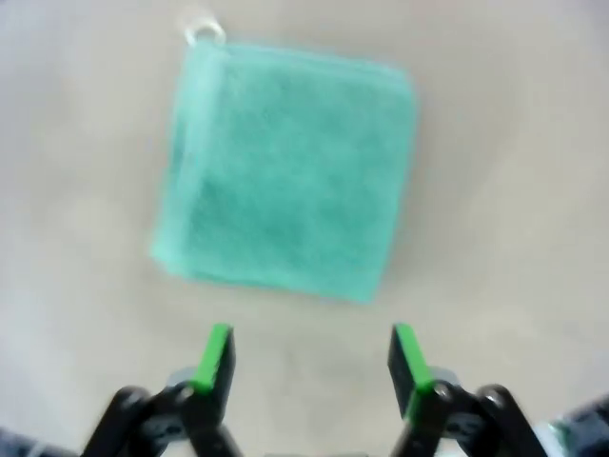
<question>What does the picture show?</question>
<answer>A blurry view from above shows a folded teal cloth with a small white loop at one corner, lying on a pale surface in front of two black gripper fingers with green pads.</answer>
<question>With the gripper opened to 10 cm, will the towel at (286, 171) fit between the fingers? (yes/no)</question>
<answer>No</answer>
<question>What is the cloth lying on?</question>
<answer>A pale, plain surface</answer>
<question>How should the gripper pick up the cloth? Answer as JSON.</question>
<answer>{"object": "folded cloth", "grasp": "pinch an edge through all the folded layers", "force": "gentle but firm", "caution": "lift slowly so it does not unfold"}</answer>
